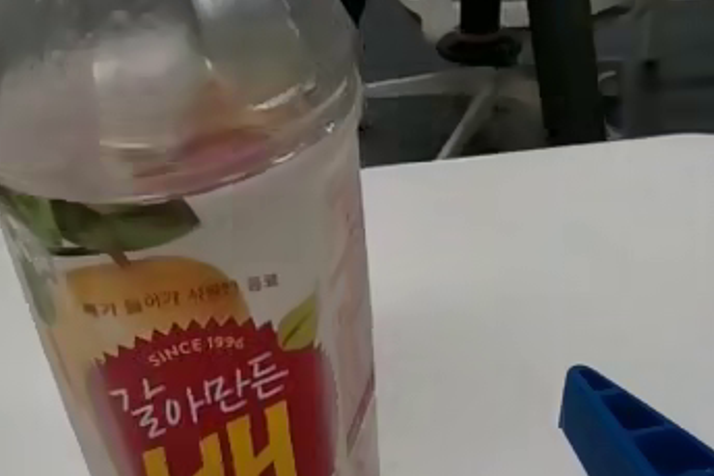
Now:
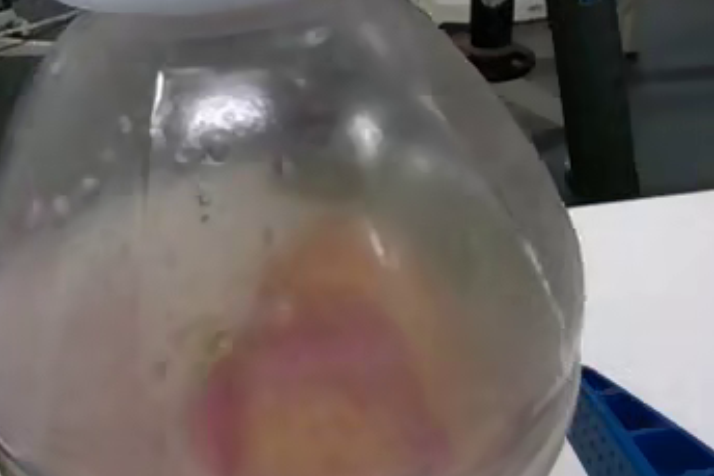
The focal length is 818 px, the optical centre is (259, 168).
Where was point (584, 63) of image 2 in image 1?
[556, 40]
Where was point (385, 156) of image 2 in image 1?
out of view
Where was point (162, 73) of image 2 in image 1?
out of view
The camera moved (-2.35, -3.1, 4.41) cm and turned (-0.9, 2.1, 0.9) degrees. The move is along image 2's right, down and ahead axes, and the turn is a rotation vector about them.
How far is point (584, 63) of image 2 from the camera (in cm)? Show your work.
Match in image 1: (556, 40)
Lens distortion: small
Without the rotation = (556, 40) rotated by (0.9, -2.1, -0.9) degrees = (521, 24)
Parallax in x = 521 - 584 = -63 px
Pixels from centre = 521 - 259 = 262 px
Depth = (focal length × move right - pixels from centre × move ahead) / parallax = (818 × (-2.35) - 262 × 4.41) / (-63) = (-1922.3 - 1155.42) / (-63) = -3077.72 / (-63) = 48.9 cm
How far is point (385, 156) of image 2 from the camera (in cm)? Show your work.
Match in image 1: out of view, so can't triangulate
Depth ≈ 6.7 cm
